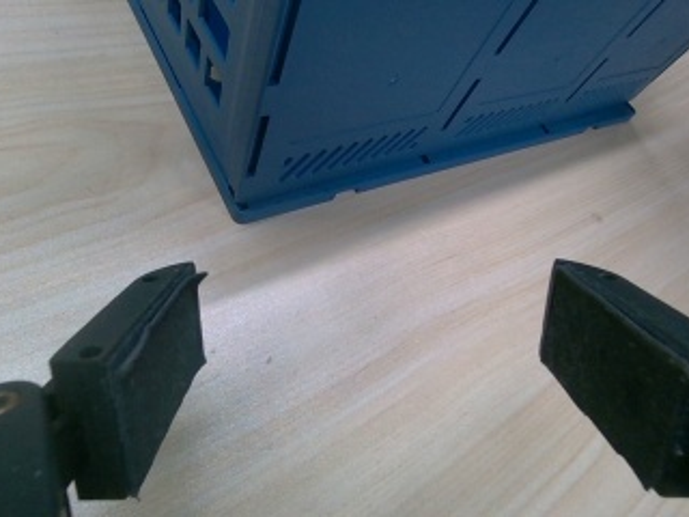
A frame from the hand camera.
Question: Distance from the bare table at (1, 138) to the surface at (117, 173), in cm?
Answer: Looks like 4 centimeters.

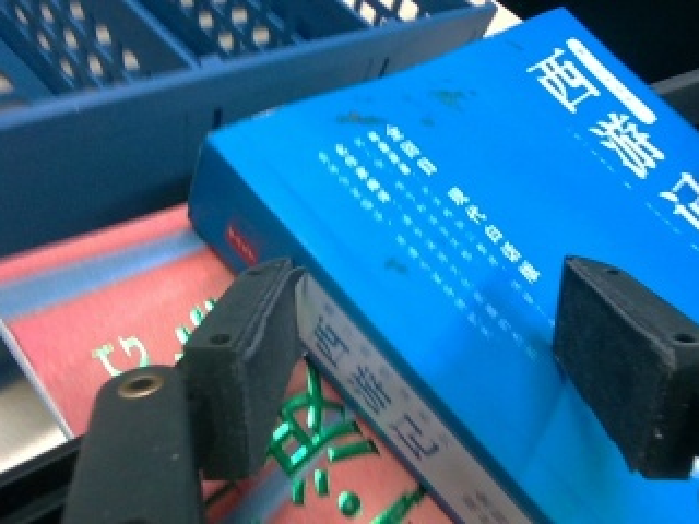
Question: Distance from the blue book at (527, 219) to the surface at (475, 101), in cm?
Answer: Looks like 5 centimeters.

